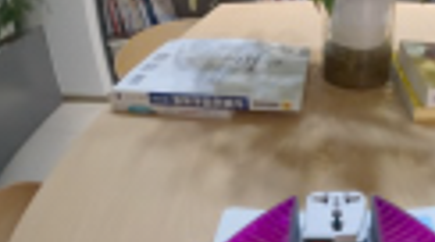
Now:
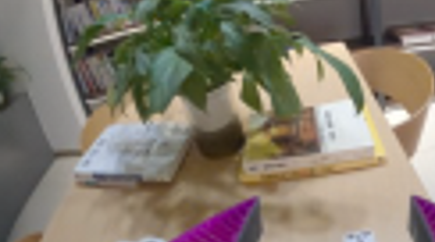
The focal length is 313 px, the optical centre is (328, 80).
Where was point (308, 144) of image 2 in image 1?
out of view
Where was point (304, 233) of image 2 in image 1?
out of view
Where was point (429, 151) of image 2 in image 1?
out of view
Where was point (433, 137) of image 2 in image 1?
out of view
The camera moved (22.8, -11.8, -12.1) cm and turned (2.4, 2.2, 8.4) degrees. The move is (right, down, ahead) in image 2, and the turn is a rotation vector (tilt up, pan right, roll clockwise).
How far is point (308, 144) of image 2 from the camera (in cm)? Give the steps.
Same point in image 1: out of view, so can't triangulate
Depth ~ 48.5 cm
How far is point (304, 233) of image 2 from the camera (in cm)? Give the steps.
Same point in image 1: out of view, so can't triangulate
Depth ~ 36.9 cm
